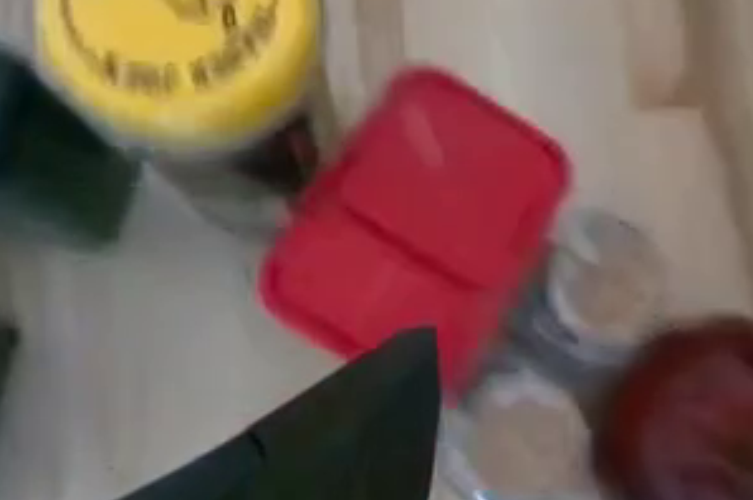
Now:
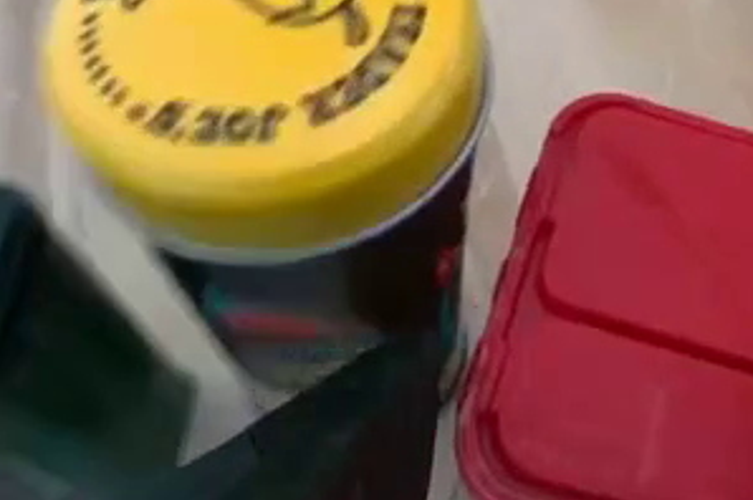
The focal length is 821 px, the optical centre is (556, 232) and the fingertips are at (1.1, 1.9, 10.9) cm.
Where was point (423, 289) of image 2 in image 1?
[284, 159]
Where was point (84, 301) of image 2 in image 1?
[58, 122]
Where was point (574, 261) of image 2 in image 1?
[365, 184]
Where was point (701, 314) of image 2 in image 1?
[435, 235]
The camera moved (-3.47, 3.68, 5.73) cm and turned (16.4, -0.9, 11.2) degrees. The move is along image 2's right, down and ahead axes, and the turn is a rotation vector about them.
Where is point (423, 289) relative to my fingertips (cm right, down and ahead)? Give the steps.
Same point in image 1: (284, 159)
Lens distortion: small
Corrected for the turn = (284, 159) rotated by (-16.4, 0.9, -11.2) degrees = (306, 449)
Shift in y = 449 - 289 = 160 px
Pixels from centre = 449 - 232 = 217 px
Depth = (focal length · move down - pixels from centre · move ahead) / shift = (821 · 3.68 - 217 · 5.73) / 160 = (3021.28 - 1243.41) / 160 = 1777.87 / 160 = 11.1 cm
Right of the camera = (x - centre x) · depth / focal length = (423 - 556) · 11.1 / 821 = -1.8 cm
Down from the camera = (y - centre y) · depth / focal length = (289 - 232) · 11.1 / 821 = 0.8 cm
From the fingertips = (right, down, depth) - fingertips = (-1.8, 0.8, 11.1) - (1.1, 1.9, 10.9) = (-2.9, -1.1, 0.2) cm
Between the fingers? maybe
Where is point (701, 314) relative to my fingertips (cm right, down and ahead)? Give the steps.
Same point in image 1: (435, 235)
Lens distortion: small
Corrected for the turn = (435, 235) rotated by (-16.4, 0.9, -11.2) degrees = (469, 499)
Shift in x = 469 - 701 = -232 px
Pixels from centre = 469 - 556 = -87 px
Depth = (focal length · move right - pixels from centre · move ahead) / shift = (821 · (-3.47) - (-87) · 5.73) / (-232) = (-2848.87 - (-498.51)) / (-232) = -2350.36 / (-232) = 10.1 cm
Right of the camera = (x - centre x) · depth / focal length = (701 - 556) · 10.1 / 821 = 1.8 cm
Down from the camera = (y - centre y) · depth / focal length = (314 - 232) · 10.1 / 821 = 1.0 cm
From the fingertips = (right, down, depth) - fingertips = (1.8, 1.0, 10.1) - (1.1, 1.9, 10.9) = (0.7, -0.9, -0.8) cm
Between the fingers? maybe
